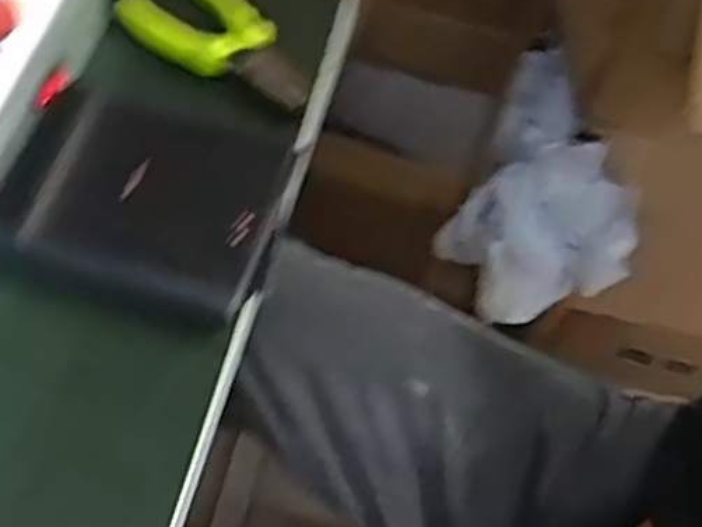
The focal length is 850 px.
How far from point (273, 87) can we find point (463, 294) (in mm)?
348

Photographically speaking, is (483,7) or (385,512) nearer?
(385,512)

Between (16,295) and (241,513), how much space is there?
2.049 ft

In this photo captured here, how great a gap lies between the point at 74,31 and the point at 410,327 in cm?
28.5

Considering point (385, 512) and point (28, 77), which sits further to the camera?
point (385, 512)

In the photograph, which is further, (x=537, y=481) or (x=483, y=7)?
(x=483, y=7)

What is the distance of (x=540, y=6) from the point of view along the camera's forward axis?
32.83 inches

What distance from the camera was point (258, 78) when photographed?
0.522 meters

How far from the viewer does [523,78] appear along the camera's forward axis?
78.6 centimetres

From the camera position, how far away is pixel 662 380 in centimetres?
111.6

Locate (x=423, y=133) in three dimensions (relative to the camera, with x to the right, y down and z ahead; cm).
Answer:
(9.5, -17.4, 113.9)

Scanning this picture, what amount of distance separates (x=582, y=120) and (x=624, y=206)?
0.259 feet

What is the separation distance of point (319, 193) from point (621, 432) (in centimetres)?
38.5

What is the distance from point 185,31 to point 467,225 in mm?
300

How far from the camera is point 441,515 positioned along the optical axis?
1.719ft

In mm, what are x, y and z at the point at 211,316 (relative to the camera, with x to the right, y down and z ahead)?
(-73, 28, 442)

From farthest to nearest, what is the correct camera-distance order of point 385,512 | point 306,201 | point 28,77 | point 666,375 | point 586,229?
point 666,375 > point 306,201 > point 586,229 > point 385,512 > point 28,77

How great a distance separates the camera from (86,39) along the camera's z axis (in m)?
0.505

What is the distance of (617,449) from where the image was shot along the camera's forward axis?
0.475m

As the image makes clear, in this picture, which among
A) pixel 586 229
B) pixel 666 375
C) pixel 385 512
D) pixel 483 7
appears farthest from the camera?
pixel 666 375

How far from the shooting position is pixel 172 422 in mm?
422

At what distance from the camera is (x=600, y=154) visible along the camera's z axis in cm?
74.1

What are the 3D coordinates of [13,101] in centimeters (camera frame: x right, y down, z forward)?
(-18.3, -8.8, 44.2)
